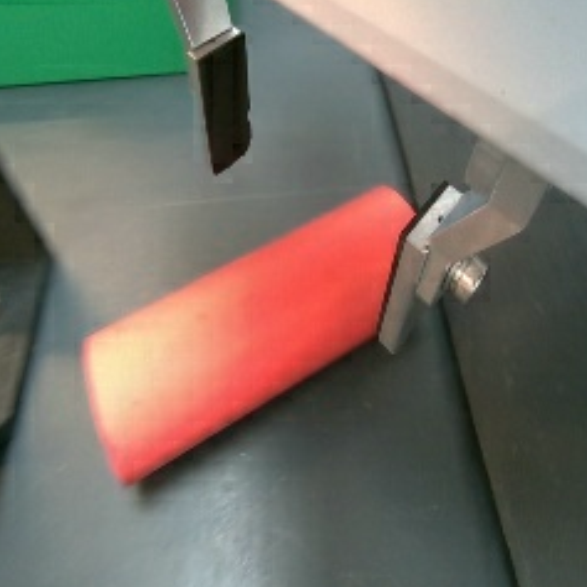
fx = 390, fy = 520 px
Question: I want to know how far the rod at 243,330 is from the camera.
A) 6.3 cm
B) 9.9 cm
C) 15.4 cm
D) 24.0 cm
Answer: C

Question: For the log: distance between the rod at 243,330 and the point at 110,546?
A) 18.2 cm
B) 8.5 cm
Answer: B

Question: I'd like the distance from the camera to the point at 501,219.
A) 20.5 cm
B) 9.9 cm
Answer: B

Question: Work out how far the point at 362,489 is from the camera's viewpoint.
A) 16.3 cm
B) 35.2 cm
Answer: A

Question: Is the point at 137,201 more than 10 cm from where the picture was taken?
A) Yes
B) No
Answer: A

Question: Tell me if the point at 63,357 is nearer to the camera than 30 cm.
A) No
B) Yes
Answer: B

